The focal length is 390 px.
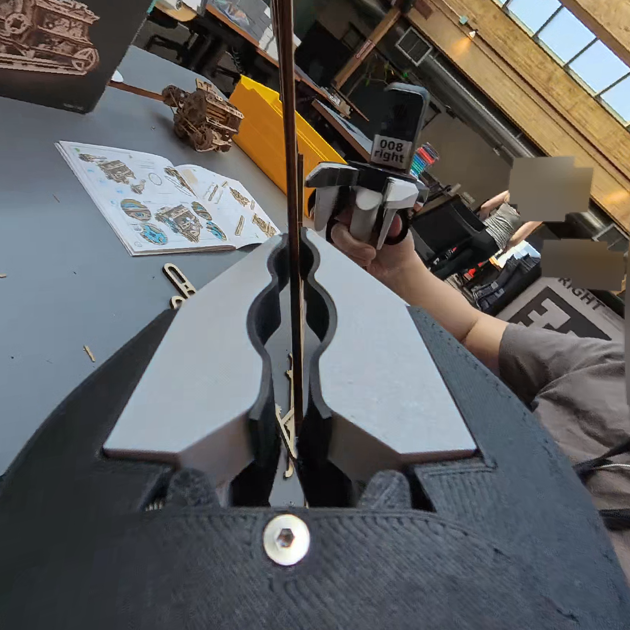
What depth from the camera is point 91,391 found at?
76mm

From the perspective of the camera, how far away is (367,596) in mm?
50

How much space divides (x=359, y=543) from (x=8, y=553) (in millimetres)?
47

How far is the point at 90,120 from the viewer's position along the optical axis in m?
0.400

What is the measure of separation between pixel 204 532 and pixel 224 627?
10mm

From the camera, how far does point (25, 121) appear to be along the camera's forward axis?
12.77 inches

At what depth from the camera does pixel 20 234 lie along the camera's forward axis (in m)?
0.252

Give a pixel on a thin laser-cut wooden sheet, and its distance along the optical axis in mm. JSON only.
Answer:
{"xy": [286, 67], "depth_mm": 114}

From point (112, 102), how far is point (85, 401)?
1.757 feet

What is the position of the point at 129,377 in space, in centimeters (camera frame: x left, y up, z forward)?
(3.7, -1.2, 7.8)

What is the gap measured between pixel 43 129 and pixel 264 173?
43.7 centimetres

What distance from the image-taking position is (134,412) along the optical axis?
72 mm

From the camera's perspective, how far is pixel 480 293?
4.098 meters

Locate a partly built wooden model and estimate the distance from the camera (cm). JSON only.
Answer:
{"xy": [203, 117], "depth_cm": 51.6}

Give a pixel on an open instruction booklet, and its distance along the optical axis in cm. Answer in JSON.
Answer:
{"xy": [166, 197], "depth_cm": 40.1}

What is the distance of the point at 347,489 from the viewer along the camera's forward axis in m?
0.282

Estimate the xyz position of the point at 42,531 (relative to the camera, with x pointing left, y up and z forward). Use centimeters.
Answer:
(3.9, -3.0, 5.7)
